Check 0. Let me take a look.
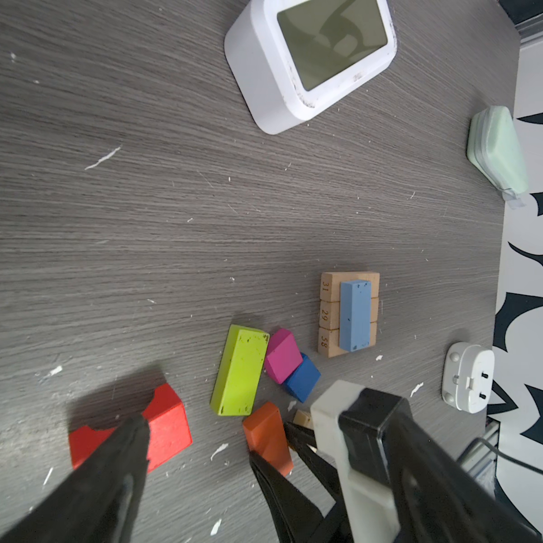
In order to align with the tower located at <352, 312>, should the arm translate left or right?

right

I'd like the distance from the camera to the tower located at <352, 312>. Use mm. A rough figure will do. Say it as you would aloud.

two hundred seventy-six millimetres

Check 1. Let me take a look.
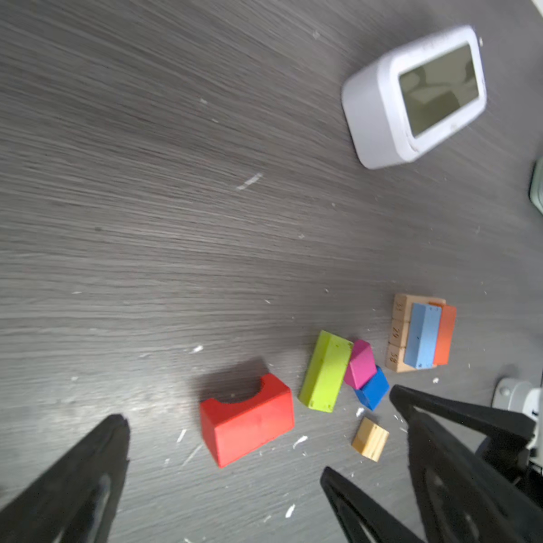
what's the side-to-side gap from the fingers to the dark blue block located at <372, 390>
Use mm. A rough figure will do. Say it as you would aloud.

one hundred eight millimetres to the right

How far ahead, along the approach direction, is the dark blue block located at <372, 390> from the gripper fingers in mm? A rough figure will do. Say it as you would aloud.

one hundred forty-six millimetres

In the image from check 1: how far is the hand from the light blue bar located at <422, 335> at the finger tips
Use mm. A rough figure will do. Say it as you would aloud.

two hundred sixty-five millimetres

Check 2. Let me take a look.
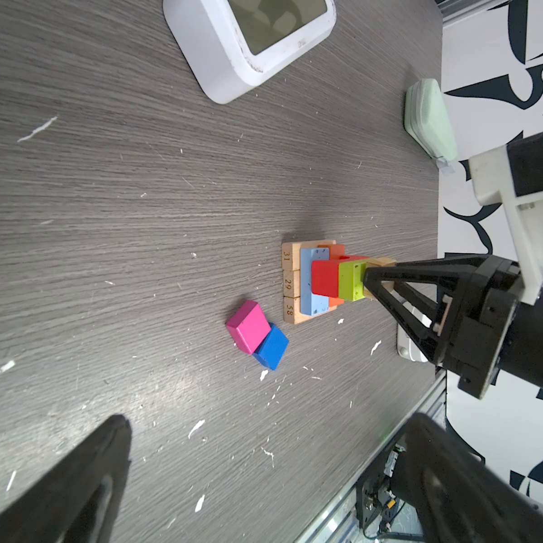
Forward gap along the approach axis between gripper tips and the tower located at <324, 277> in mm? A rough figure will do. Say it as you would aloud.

one hundred eighty-one millimetres

